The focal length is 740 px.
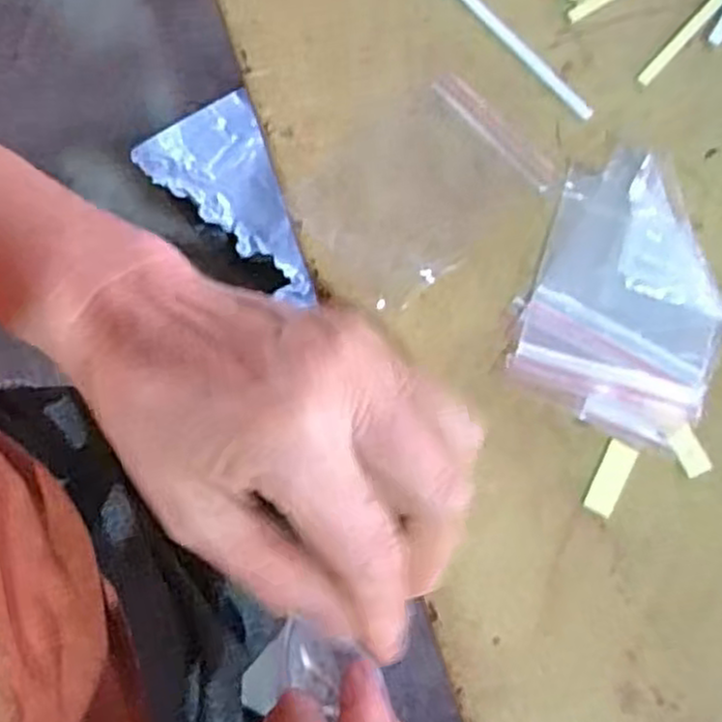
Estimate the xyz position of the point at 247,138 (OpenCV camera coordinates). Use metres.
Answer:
(-0.174, -0.342, 1.152)

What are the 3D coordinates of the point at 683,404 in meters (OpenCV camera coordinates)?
(0.121, 0.016, 0.280)

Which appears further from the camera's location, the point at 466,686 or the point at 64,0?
the point at 64,0

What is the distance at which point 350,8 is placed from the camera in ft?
1.130

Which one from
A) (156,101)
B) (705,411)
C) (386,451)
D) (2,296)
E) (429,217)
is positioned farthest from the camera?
(156,101)

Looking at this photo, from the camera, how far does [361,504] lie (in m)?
0.196

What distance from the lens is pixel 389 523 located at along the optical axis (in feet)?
0.659

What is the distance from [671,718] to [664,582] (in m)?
0.044

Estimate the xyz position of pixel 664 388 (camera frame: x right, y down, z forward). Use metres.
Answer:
(0.115, 0.010, 0.282)

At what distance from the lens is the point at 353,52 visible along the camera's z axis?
0.337 meters

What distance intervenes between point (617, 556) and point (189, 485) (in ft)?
0.507

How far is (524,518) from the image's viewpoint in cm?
26.9

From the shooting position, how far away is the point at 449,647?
25.5 centimetres

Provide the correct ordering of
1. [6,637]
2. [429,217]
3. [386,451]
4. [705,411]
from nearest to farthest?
1. [386,451]
2. [6,637]
3. [705,411]
4. [429,217]

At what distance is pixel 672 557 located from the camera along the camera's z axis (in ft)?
0.870

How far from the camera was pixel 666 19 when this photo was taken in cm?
34.3

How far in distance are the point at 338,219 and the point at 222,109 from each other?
91.9 cm

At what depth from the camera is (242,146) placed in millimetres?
1154

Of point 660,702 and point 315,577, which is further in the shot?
point 660,702

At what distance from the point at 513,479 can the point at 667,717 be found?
0.303 ft

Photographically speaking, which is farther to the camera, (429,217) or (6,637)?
(429,217)

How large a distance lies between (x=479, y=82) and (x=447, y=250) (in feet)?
0.281

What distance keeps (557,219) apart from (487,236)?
3.0 centimetres
